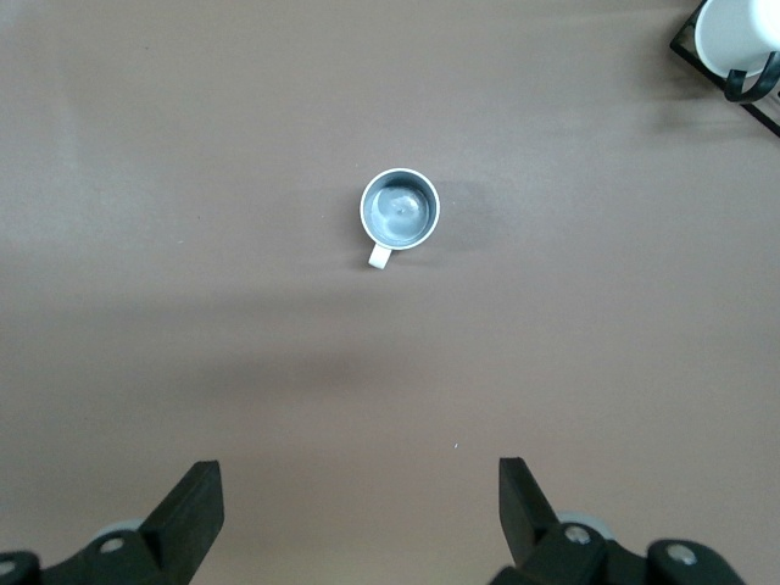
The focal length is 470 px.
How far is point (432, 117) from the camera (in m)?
0.561
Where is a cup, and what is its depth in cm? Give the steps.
Pixel: (399, 204)
Edges: (392, 170), (407, 247)
Span in pixels = sqrt((407 - 392)**2 + (247 - 170)**2) = 78 px
Physical span ~ 9.4 cm
Distance = focal length * physical span / span in pixels = 470 * 9.4 / 78 = 56.6 cm
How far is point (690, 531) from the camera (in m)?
0.625
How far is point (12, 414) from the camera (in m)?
0.628
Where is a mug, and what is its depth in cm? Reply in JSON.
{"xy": [737, 31], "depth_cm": 43.8}
